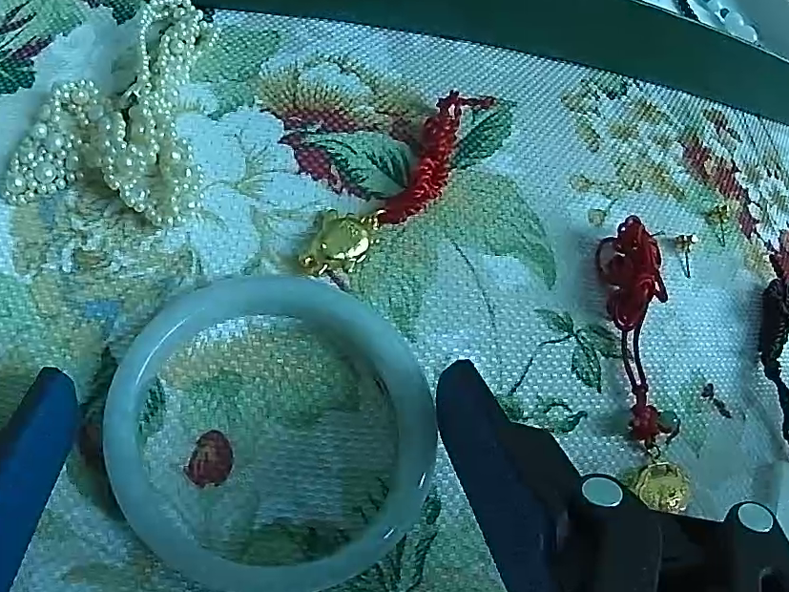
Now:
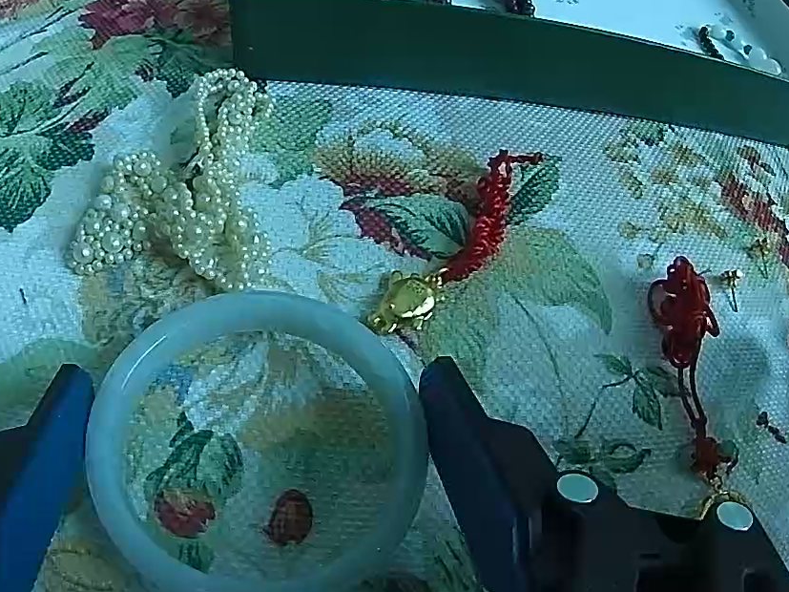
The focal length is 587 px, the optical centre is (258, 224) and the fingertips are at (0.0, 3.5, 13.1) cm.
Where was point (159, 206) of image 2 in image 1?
[93, 136]
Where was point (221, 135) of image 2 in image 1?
[162, 64]
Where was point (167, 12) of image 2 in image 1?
out of view
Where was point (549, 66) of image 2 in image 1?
[512, 10]
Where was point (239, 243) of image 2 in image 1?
[171, 176]
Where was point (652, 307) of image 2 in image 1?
[599, 265]
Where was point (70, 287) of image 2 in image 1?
[2, 218]
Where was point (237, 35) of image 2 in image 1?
out of view
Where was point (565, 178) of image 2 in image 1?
[518, 124]
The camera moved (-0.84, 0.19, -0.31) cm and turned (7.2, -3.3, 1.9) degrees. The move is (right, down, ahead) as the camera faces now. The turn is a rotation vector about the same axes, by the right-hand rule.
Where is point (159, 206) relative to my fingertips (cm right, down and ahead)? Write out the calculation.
Match in image 1: (93, 136)
Lens distortion: too large to triangulate
Depth by eye ≈ 15.3 cm
Right of the camera = (x − centre x) × depth ÷ focal length = (159 − 258) × 15.3 ÷ 587 = -2.6 cm
Down from the camera = (y − centre y) × depth ÷ focal length = (206 − 224) × 15.3 ÷ 587 = -0.5 cm
Offset = (right, down, depth) − fingertips = (-2.6, -0.5, 15.3) − (0.0, 3.5, 13.1) = (-2.6, -4.0, 2.2) cm
Between the fingers? no
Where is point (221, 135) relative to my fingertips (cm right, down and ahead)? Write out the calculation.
Match in image 1: (162, 64)
Lens distortion: too large to triangulate
Depth by eye ≈ 16.9 cm
Right of the camera = (x − centre x) × depth ÷ focal length = (221 − 258) × 16.9 ÷ 587 = -1.1 cm
Down from the camera = (y − centre y) × depth ÷ focal length = (135 − 224) × 16.9 ÷ 587 = -2.6 cm
Offset = (right, down, depth) − fingertips = (-1.1, -2.6, 16.9) − (0.0, 3.5, 13.1) = (-1.1, -6.1, 3.8) cm
Between the fingers? no
